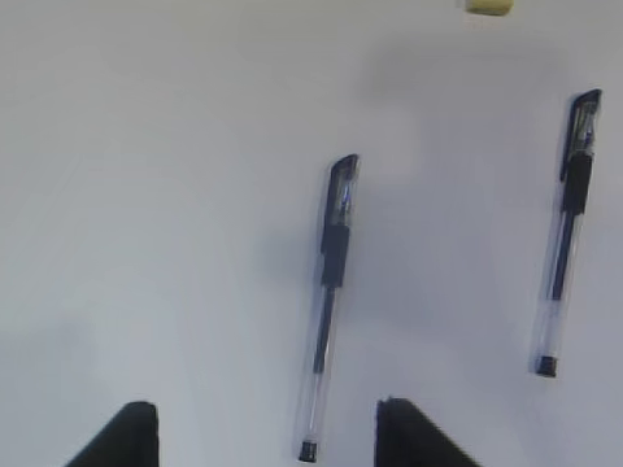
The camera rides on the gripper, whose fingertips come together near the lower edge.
<question>Give the lateral move that would center the gripper on the pen located at (579,149). Reply in plain English.</question>
<answer>0.16 meters to the right to line up with the pen located at (579,149).</answer>
<question>Along the gripper's pointing direction, would the pen located at (579,149) lie beyond a 0.5 meters advance? Reply YES or NO.</question>
<answer>NO.</answer>
